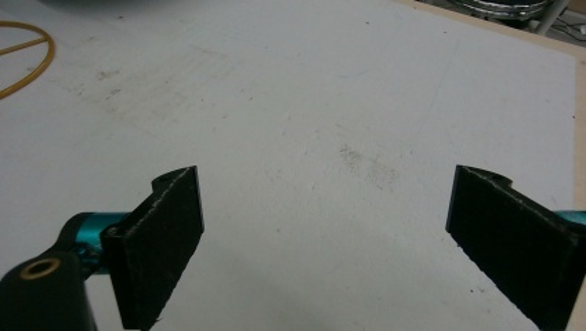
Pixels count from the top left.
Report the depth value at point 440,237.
About 20.0 centimeters.
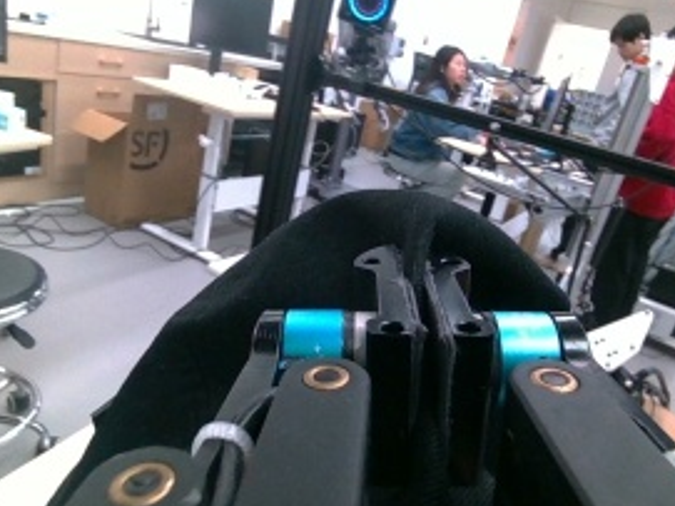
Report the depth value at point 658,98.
About 178.7 centimeters.
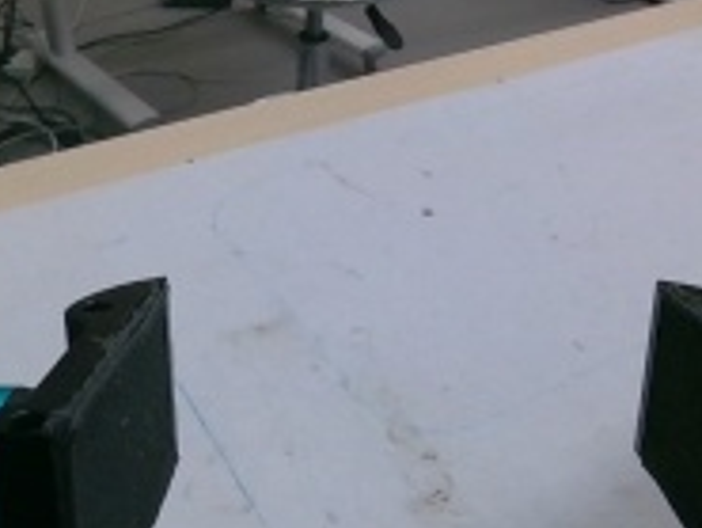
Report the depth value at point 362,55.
About 188.9 centimeters.
